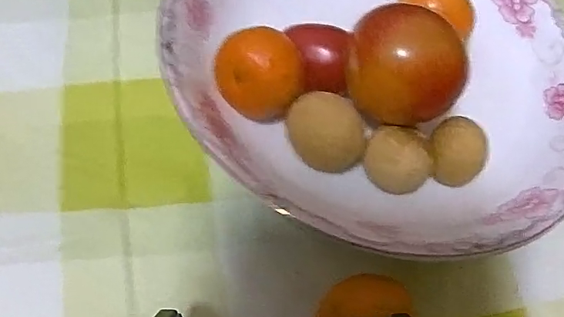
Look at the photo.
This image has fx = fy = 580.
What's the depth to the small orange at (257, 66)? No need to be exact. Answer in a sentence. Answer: Along the camera's viewing axis, the small orange at (257, 66) is 8in out.
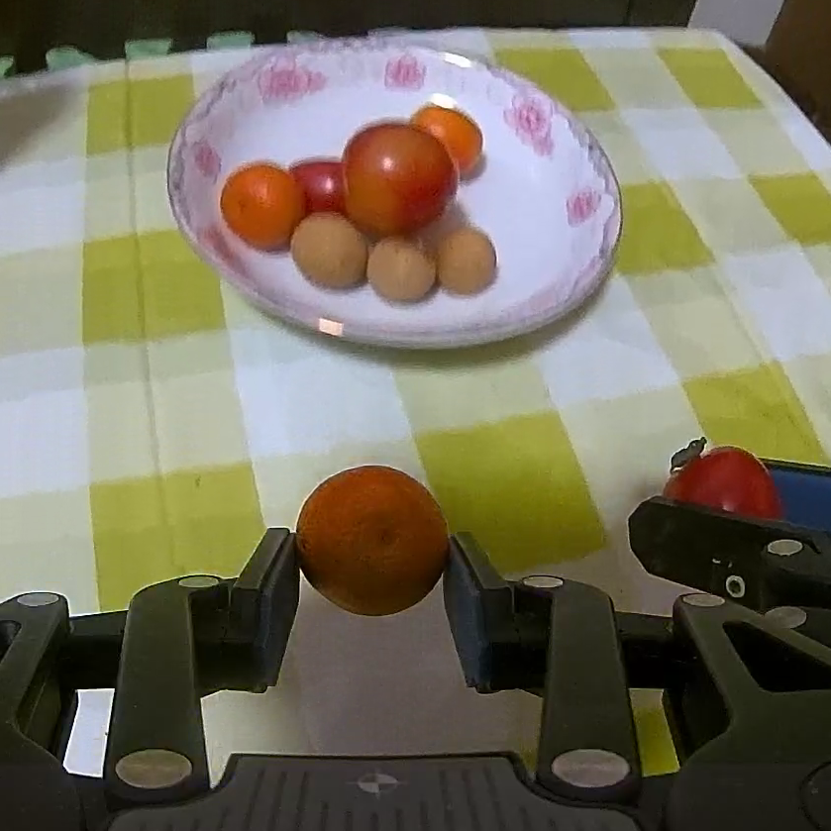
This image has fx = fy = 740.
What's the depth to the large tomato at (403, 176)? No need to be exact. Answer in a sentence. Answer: Along the camera's viewing axis, the large tomato at (403, 176) is 10in out.
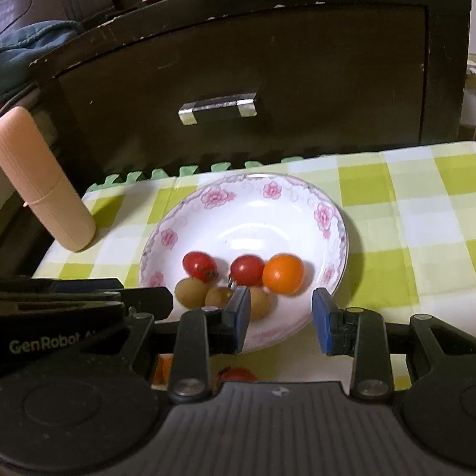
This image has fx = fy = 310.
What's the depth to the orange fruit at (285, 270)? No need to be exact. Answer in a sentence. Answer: Along the camera's viewing axis, the orange fruit at (285, 270) is 9in out.
